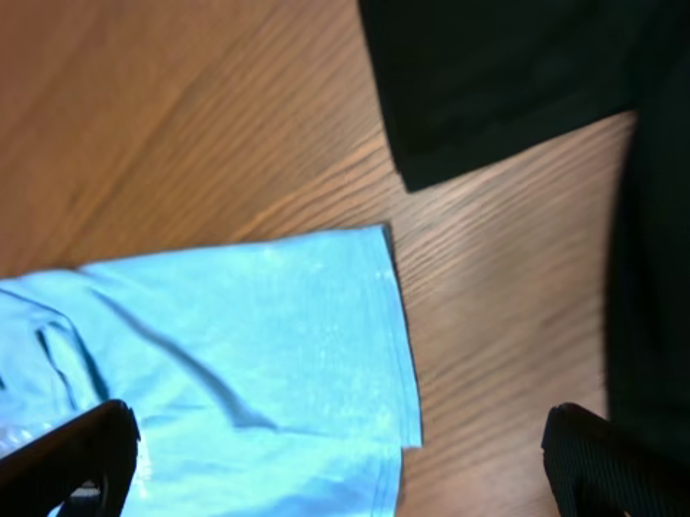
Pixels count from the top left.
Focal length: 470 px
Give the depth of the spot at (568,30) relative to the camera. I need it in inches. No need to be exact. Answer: 10 in
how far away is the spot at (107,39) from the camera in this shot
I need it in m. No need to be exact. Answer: 0.38 m
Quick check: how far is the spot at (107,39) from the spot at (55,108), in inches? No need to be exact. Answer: 3 in
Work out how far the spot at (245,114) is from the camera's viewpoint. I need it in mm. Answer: 352 mm
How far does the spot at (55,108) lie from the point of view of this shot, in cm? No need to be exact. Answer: 42 cm
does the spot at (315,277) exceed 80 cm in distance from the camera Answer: Nope
